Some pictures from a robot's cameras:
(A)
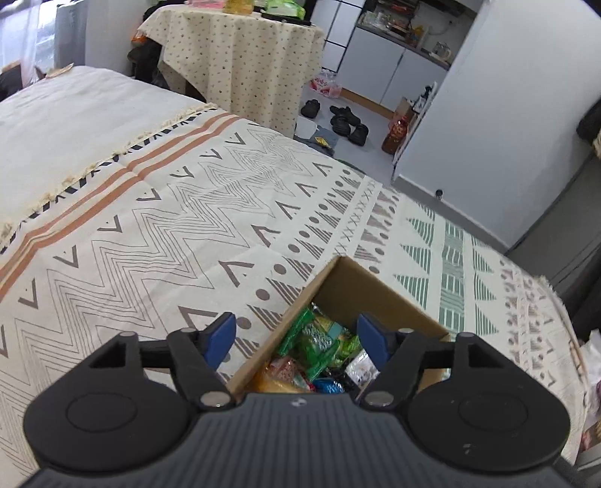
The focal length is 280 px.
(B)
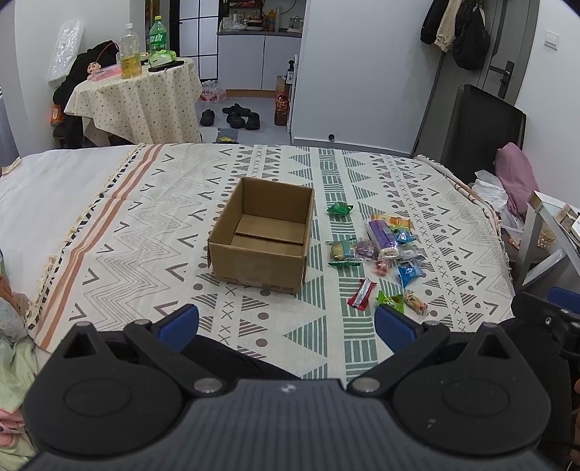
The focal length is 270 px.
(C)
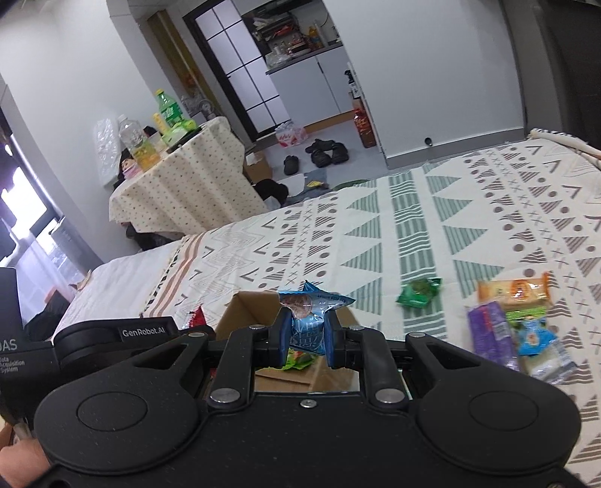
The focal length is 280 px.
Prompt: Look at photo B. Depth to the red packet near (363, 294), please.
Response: It's about 46.1cm away.

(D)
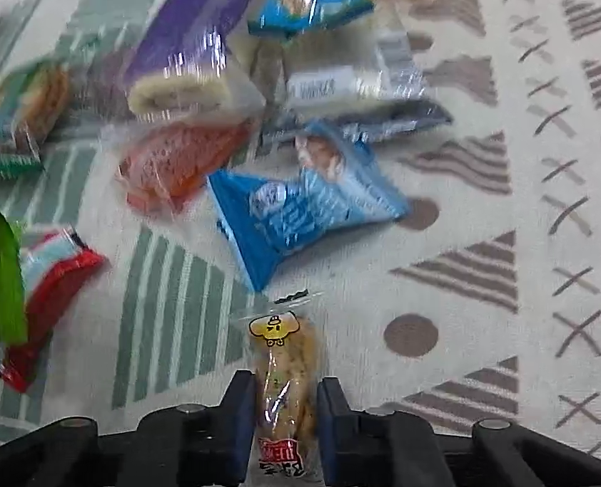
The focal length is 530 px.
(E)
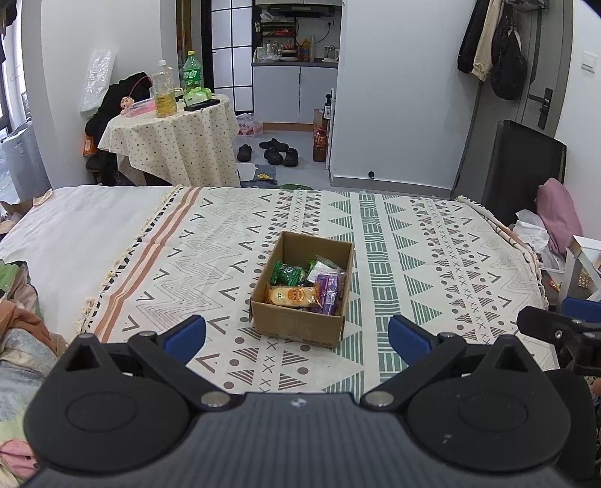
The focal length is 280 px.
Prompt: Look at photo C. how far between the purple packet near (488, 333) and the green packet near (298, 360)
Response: About 22.2cm.

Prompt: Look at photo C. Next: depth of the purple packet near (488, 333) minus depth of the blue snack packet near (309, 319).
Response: The purple packet near (488, 333) is farther by 11.0cm.

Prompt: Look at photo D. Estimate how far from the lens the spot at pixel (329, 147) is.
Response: Close to 17.8cm.

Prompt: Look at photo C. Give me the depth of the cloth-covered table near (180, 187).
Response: Around 85.6cm.

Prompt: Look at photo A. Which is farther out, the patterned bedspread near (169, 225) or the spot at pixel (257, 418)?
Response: It's the patterned bedspread near (169, 225).

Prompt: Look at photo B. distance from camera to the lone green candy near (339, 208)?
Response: Somewhere near 61.1cm.

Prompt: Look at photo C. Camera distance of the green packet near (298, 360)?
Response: Somewhere near 32.4cm.

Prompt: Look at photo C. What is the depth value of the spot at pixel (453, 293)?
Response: Close to 33.0cm.

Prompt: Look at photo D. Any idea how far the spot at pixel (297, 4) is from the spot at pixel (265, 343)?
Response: Roughly 12.4cm.

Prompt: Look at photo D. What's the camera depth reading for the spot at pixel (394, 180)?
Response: 19.6cm or so.

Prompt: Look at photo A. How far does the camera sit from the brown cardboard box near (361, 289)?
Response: About 28.5cm.

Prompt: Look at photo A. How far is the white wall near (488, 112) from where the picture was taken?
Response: Estimated at 105.8cm.

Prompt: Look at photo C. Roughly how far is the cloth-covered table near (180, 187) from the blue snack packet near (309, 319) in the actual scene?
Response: The distance is about 87.9cm.

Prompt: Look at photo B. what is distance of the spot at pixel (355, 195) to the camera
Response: Around 70.1cm.

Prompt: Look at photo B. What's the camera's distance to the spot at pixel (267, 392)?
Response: Depth: 5.7cm.

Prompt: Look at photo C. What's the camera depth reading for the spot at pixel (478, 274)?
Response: 33.0cm from the camera.

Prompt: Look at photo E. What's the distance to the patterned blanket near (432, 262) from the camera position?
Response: Estimated at 65.8cm.

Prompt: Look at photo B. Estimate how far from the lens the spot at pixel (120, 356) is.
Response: Its depth is about 7.6cm.

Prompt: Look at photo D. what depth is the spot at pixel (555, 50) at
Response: Its depth is about 22.0cm.

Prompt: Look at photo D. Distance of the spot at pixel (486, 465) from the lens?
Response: Its depth is about 8.0cm.

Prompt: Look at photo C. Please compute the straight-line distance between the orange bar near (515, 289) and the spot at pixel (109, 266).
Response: Around 136.0cm, point to point.

